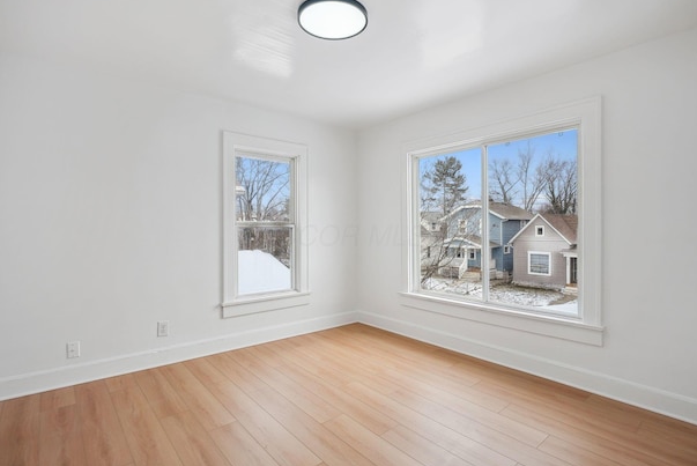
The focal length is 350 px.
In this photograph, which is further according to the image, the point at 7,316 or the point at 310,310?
the point at 310,310

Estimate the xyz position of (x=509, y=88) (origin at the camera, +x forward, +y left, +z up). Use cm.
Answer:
(321, -147, 132)

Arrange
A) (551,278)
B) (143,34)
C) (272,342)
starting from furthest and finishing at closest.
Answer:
(272,342)
(551,278)
(143,34)

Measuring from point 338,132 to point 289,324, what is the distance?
2.53m

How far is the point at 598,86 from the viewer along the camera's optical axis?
2.68 meters

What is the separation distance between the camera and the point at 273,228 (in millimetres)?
4121

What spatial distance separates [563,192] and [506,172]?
552mm

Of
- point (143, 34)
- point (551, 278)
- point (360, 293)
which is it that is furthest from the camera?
point (360, 293)

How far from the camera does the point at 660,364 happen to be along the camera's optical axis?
7.88ft

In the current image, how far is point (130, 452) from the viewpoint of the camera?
2.01 meters

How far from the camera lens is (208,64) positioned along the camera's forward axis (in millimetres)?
2841

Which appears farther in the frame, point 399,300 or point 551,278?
point 399,300

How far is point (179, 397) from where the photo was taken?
2.66 meters

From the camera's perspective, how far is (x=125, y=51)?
265 centimetres

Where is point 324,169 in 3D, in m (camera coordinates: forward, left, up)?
(4.51, 0.31, 0.82)

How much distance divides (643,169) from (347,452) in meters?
2.75

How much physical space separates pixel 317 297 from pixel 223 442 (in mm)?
2415

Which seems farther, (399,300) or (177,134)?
(399,300)

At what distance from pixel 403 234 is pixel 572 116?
2043 millimetres

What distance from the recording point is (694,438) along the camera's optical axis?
2087 mm

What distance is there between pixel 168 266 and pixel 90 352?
2.96 ft

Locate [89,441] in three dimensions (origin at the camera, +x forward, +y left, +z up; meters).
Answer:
(2.12, 1.56, -1.25)

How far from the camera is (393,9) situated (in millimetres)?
2137
